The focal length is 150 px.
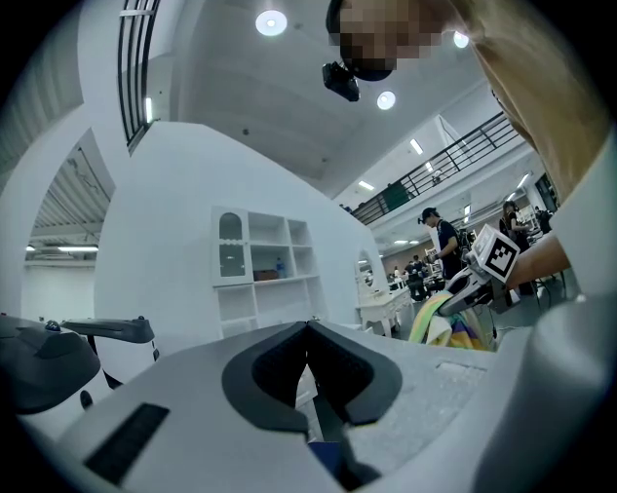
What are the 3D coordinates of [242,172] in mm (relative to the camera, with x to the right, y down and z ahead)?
(-880, -980, 1741)

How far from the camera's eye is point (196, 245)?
3.875 feet

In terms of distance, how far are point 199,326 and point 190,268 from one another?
0.516 m

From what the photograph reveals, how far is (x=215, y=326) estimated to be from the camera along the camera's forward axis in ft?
3.477

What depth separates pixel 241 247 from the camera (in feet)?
3.768

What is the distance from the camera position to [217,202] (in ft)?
4.679

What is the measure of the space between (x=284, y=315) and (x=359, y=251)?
6.122 ft

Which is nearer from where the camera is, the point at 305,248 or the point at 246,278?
the point at 246,278

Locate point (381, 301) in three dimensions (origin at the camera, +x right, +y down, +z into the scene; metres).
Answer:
(1.062, 0.803, 1.938)

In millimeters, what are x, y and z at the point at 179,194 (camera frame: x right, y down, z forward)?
(-1337, -544, 1196)

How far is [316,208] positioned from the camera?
2.377m

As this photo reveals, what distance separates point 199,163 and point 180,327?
70.46 inches

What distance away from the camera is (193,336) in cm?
93.3

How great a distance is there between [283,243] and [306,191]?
1271 mm

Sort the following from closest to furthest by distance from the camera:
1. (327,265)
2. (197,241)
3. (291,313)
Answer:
(197,241) → (291,313) → (327,265)

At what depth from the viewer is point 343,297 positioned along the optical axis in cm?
203.7

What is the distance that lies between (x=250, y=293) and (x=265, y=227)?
2.552ft

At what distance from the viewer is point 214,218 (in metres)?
1.089

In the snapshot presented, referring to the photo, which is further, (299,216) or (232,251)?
(299,216)

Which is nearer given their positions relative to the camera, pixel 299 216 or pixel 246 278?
pixel 246 278

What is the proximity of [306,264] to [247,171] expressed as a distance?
1.476 m

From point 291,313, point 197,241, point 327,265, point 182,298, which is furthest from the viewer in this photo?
point 327,265

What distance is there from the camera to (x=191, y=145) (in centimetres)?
139.9
